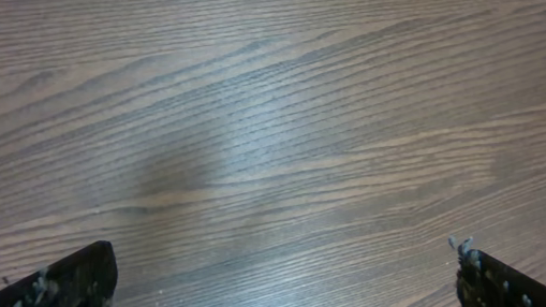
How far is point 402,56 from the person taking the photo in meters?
0.352

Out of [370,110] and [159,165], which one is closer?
[159,165]

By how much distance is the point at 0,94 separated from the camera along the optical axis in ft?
0.958

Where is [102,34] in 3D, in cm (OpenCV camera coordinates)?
(-14.7, -10.2, 30.4)

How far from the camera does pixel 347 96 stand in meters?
0.342

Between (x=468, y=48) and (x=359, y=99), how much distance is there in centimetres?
14.3

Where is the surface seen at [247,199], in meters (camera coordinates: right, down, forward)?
(-0.023, 0.042, 0.326)

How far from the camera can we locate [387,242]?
1.150 feet

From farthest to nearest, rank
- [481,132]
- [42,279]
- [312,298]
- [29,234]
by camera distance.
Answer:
[481,132] → [312,298] → [29,234] → [42,279]

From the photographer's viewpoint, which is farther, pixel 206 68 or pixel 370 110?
pixel 370 110

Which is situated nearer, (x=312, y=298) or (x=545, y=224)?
(x=312, y=298)

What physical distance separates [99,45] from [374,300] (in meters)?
0.350

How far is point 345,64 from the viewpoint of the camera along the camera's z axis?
34.2 cm

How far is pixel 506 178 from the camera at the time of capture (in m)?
0.375

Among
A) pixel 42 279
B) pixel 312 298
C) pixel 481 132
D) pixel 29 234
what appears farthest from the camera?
pixel 481 132

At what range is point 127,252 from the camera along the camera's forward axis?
309mm

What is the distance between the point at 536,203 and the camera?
382 mm

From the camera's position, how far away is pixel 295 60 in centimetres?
33.3

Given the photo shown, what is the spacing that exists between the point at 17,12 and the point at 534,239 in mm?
560

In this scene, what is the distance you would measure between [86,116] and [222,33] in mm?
138

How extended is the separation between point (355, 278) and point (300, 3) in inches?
10.84

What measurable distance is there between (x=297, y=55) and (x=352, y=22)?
68 mm

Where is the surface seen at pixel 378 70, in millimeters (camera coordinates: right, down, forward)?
(108, -85, 348)
